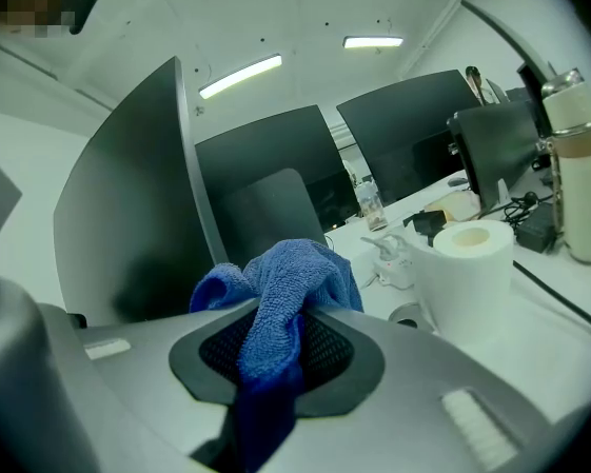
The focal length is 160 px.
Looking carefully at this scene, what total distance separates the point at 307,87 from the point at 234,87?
145.1 cm

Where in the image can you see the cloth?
(287, 283)

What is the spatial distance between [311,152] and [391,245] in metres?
0.322

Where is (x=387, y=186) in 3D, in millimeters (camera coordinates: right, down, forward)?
(292, -151, 453)

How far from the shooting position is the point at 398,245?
0.950ft

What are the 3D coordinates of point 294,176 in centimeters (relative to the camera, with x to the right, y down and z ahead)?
(-0.1, -9.3, 23.6)

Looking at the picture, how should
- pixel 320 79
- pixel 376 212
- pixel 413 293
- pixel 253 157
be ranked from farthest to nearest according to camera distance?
pixel 320 79
pixel 376 212
pixel 253 157
pixel 413 293

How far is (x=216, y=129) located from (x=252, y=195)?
3.565 m

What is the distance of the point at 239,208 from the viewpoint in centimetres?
25.1

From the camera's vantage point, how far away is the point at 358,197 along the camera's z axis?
22.30 inches

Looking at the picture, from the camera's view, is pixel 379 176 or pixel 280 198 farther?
pixel 379 176

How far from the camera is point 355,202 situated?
0.463 meters

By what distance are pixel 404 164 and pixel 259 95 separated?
10.467 feet

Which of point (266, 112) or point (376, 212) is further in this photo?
point (266, 112)

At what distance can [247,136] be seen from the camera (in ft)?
1.231

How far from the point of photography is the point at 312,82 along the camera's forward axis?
2304 millimetres

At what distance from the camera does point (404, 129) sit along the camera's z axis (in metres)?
0.402

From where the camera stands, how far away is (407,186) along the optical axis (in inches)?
17.35
